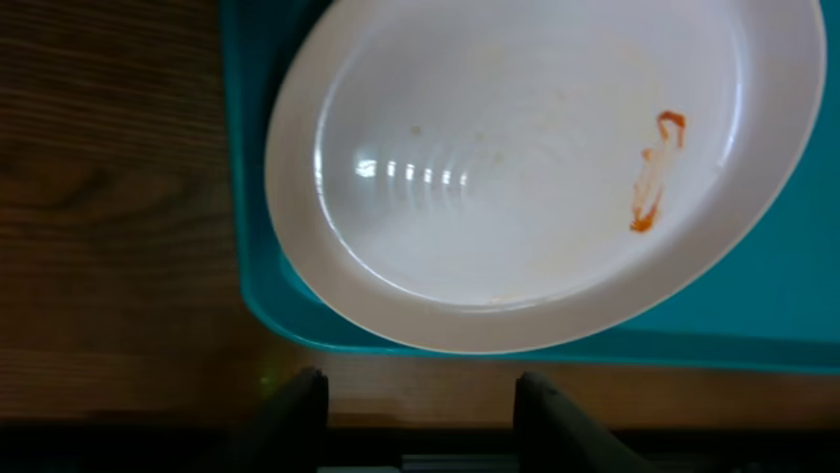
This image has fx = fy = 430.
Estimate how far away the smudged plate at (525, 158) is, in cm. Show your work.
Actual size ≈ 20.0 cm
Opposite edges: (265, 177), (789, 177)
Size in the image = 789 − 265 = 524 px
Depth = focal length × actual size / size in the image = 430 × 20.0 / 524 = 16.4 cm
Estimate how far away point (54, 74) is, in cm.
13.0
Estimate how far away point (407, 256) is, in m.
0.19
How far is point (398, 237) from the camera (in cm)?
17.9
